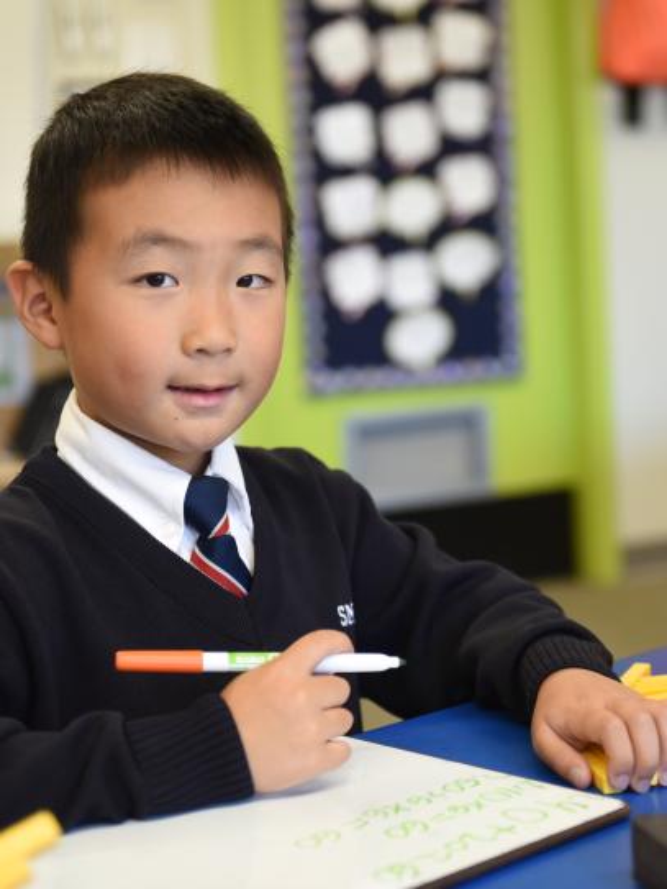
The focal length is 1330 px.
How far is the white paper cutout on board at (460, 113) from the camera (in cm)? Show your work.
Edge pixels: (463, 80), (463, 140)
Actual size ≈ 16.6 cm
Size in the image = 140 - 80 = 60 px
Distance from the camera = focal length * actual size / size in the image = 1330 * 16.6 / 60 = 368.0 cm
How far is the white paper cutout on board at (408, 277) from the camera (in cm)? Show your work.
Edge pixels: (410, 250), (410, 310)
Actual size ≈ 16.2 cm
Size in the image = 310 - 250 = 60 px
Distance from the camera = focal length * actual size / size in the image = 1330 * 16.2 / 60 = 359.1 cm
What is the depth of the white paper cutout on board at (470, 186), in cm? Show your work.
Edge pixels: (467, 154), (467, 219)
Actual size ≈ 18.2 cm
Size in the image = 219 - 154 = 65 px
Distance from the camera = focal length * actual size / size in the image = 1330 * 18.2 / 65 = 372.4 cm
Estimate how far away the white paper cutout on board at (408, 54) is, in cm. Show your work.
Edge pixels: (403, 26), (403, 91)
Actual size ≈ 17.7 cm
Size in the image = 91 - 26 = 65 px
Distance from the camera = focal length * actual size / size in the image = 1330 * 17.7 / 65 = 362.2 cm
